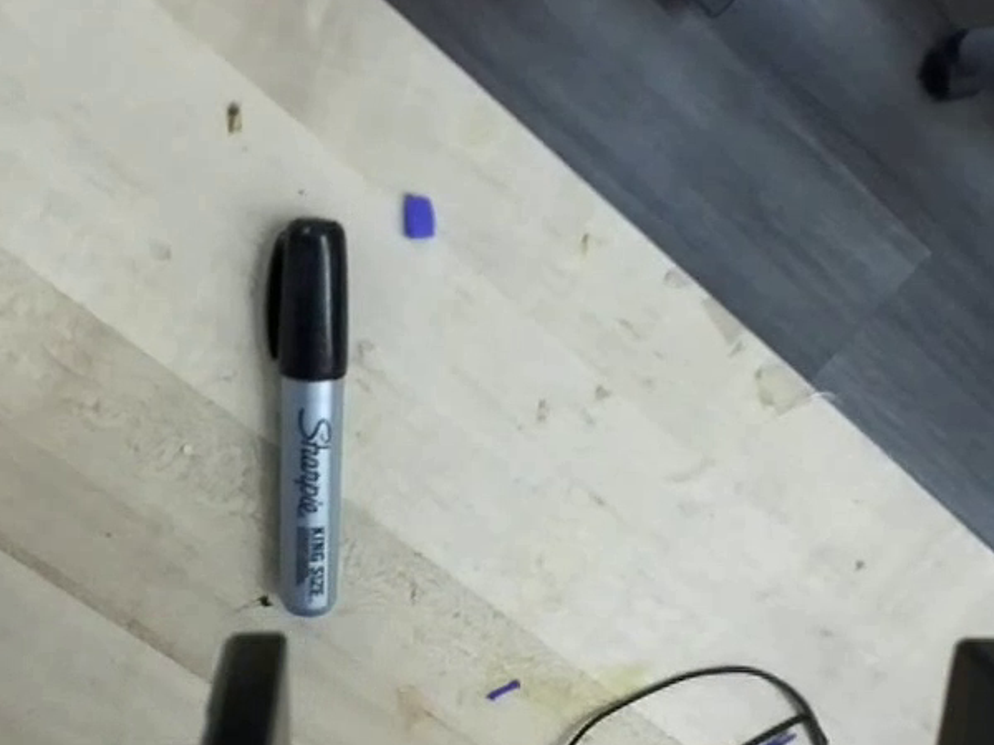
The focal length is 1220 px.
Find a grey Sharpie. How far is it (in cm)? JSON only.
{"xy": [307, 272], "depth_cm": 38.4}
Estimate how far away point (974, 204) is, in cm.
135.3
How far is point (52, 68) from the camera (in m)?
0.37
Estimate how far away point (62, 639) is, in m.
0.45
